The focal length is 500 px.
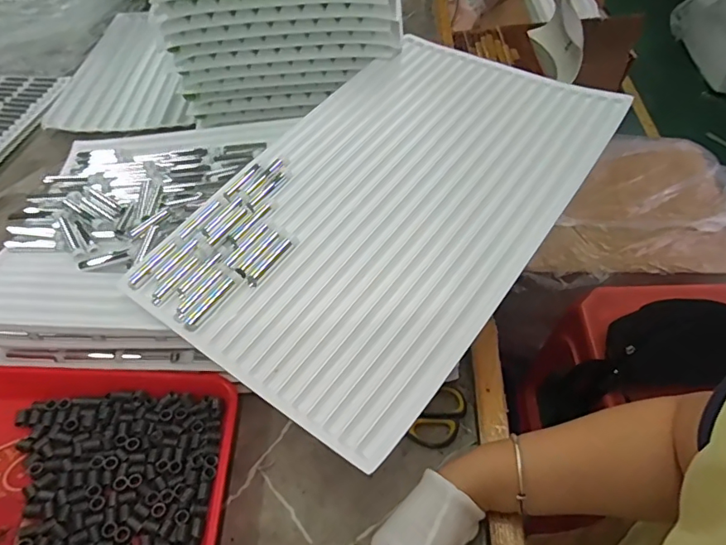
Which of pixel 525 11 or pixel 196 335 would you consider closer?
pixel 196 335

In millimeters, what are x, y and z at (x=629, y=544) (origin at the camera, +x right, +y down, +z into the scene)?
(242, 246, 440)

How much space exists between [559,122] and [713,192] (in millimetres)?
578

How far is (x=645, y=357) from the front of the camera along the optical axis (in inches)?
34.79

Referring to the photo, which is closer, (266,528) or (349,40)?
(266,528)

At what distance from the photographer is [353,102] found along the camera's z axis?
64.0 centimetres

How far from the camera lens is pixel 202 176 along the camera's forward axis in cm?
61.2

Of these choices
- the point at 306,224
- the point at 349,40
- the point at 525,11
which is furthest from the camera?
the point at 525,11

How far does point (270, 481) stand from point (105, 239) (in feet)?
1.042

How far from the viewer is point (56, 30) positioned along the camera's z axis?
105.0cm

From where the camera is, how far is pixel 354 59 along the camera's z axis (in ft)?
2.255

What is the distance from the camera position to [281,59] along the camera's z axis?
27.10 inches

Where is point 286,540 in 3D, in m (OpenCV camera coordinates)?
(-0.069, 0.245, 0.461)

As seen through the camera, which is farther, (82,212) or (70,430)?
(82,212)

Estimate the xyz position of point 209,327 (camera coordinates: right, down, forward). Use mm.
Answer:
(-139, 50, 462)

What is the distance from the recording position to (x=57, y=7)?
3.377 feet

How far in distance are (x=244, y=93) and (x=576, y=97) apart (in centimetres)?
45.0

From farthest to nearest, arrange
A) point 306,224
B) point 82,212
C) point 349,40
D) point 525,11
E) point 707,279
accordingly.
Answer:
point 525,11 → point 707,279 → point 349,40 → point 82,212 → point 306,224

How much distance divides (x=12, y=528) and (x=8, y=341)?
183 mm

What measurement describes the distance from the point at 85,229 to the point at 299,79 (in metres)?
0.341

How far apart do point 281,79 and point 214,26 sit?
0.344ft

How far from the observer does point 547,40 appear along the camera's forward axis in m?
1.394

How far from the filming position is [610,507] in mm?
394
